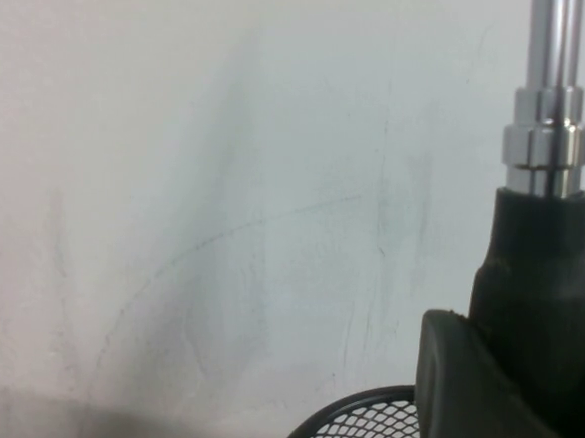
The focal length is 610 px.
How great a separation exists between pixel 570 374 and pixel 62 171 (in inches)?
7.71

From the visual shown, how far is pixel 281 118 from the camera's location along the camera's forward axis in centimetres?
25.2

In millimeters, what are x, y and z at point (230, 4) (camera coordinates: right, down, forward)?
(-23, -81, 233)

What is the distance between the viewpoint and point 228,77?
0.789 feet

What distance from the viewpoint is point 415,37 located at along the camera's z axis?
25.7cm

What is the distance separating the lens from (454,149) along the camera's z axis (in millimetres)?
275

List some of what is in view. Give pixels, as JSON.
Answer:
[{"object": "screwdriver", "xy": [541, 280]}]

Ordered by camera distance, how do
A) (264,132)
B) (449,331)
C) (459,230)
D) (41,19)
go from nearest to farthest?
(449,331)
(41,19)
(264,132)
(459,230)

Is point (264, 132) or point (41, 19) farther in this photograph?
point (264, 132)

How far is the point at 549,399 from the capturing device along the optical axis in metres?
0.10

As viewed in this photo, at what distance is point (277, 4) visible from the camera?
23.8cm

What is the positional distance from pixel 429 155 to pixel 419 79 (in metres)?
0.03

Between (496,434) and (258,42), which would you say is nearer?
(496,434)

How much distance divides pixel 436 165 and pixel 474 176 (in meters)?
0.02

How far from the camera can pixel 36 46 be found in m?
0.22

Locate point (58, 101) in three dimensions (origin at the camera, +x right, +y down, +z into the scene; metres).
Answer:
(-0.087, -0.044, 0.229)

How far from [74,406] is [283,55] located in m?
0.18

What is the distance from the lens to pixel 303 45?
9.66 inches
